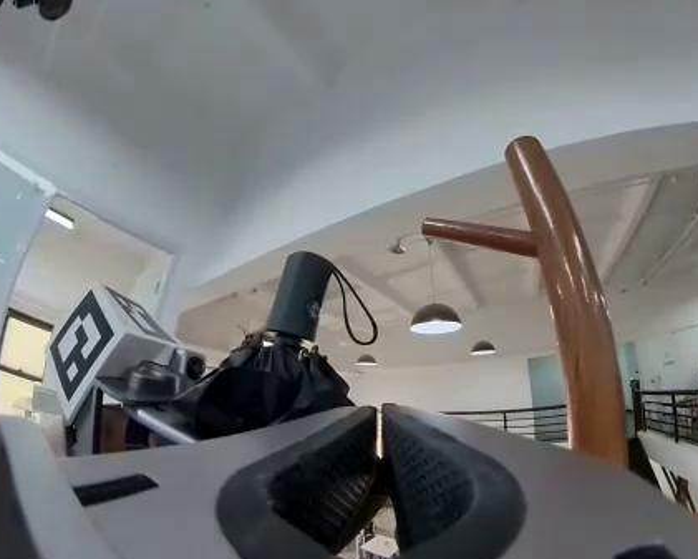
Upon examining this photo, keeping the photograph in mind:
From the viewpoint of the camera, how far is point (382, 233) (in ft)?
3.586

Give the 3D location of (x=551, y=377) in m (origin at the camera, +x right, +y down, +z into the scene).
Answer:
(5.049, 2.500, 4.901)

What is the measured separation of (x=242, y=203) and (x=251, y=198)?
128 millimetres

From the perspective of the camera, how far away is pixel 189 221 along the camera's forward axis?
193.5cm

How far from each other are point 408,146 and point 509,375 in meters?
6.700

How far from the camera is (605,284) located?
3857 mm

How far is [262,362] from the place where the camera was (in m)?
0.143

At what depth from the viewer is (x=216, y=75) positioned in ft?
5.582

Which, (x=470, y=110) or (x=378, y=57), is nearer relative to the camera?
(x=470, y=110)

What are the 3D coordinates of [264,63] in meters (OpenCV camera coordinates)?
(-0.729, -1.745, 1.650)

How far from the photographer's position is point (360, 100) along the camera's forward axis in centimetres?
147.5

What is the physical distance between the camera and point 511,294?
16.472 feet

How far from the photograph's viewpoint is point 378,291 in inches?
198.58

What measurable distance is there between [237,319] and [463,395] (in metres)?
5.831

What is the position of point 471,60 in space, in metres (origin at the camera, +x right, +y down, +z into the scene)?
(0.641, -1.217, 1.019)

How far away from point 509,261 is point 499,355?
3026mm

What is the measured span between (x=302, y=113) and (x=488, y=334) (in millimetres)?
6064

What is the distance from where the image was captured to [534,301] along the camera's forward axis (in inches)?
204.48

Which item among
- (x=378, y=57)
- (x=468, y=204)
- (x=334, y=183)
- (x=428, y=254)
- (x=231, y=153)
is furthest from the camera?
(x=428, y=254)

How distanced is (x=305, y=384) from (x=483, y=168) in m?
0.876

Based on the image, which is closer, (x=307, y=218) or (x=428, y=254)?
(x=307, y=218)

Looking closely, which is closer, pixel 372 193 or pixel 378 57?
pixel 372 193

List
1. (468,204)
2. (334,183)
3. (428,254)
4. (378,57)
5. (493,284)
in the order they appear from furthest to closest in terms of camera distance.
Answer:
(493,284) → (428,254) → (378,57) → (334,183) → (468,204)
